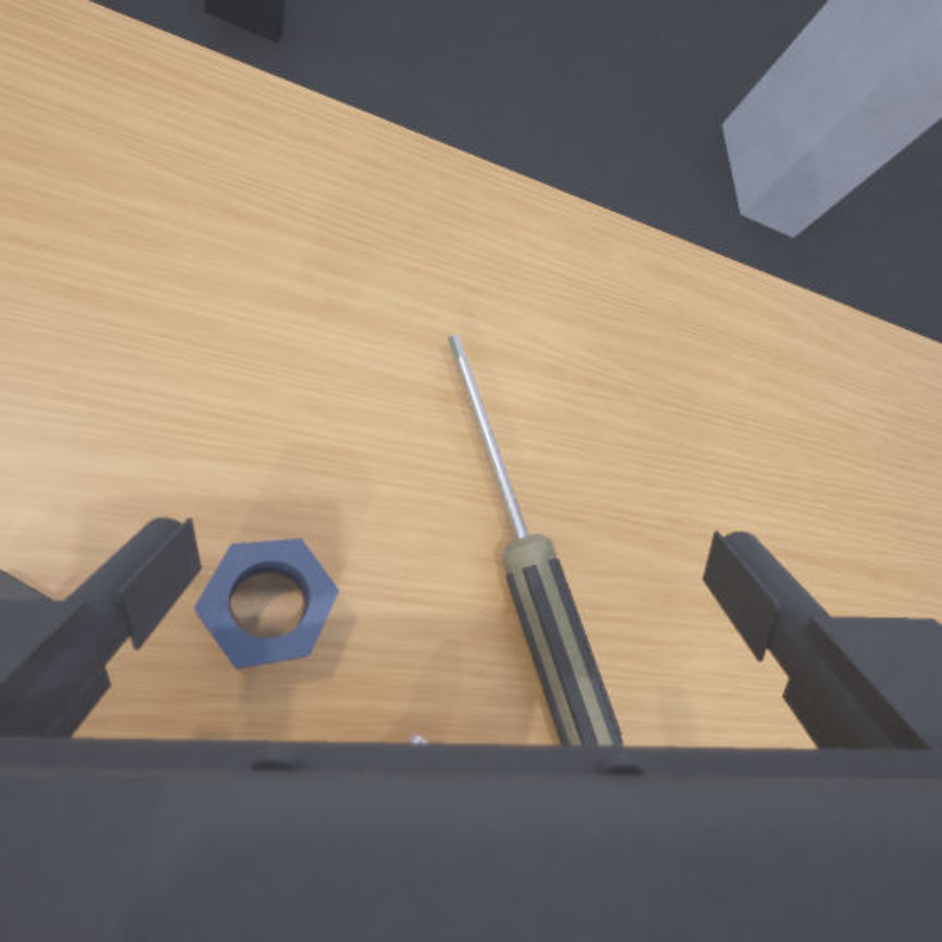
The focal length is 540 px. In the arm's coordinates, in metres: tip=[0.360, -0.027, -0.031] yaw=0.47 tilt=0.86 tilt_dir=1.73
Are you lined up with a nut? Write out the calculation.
Nut: at (261, 562)
Going straight down, the gripper lands at: (381, 597)
Gap right in the image ≈ -0.038 m
Gap up in the image ≈ 0.004 m
Image right, in the arm's axes = (cos(yaw), sin(yaw)) = (cos(0.47), sin(0.47)) = (0.892, 0.453)
Image up, in the arm's axes = (-sin(yaw), cos(yaw)) = (-0.453, 0.892)
Move = gap right * image right + gap up * image up = -0.038 * (0.892, 0.453) + 0.004 * (-0.453, 0.892) = (-0.036, -0.014) m
New position = tip + move = (0.360, -0.027) + (-0.036, -0.014) = (0.324, -0.041) m
Length of the move = sqrt((-0.036)^2 + (-0.014)^2) = 0.039 m
Lined up (within 0.02 m)? 0.039 >= 0.02, so no
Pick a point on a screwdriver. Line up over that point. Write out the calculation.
Screwdriver: at (545, 606)
Going straight down, the gripper lands at: (381, 597)
Gap right in the image ≈ 0.050 m
Gap up in the image ≈ -0.002 m
Image right, in the arm's axes = (cos(yaw), sin(yaw)) = (cos(0.47), sin(0.47)) = (0.892, 0.453)
Image up, in the arm's axes = (-sin(yaw), cos(yaw)) = (-0.453, 0.892)
Move = gap right * image right + gap up * image up = 0.050 * (0.892, 0.453) + (-0.002) * (-0.453, 0.892) = (0.046, 0.021) m
New position = tip + move = (0.360, -0.027) + (0.046, 0.021) = (0.406, -0.006) m
Length of the move = sqrt(0.046^2 + 0.021^2) = 0.051 m
Lined up already (within 0.02 m)? 0.051 >= 0.02, so no
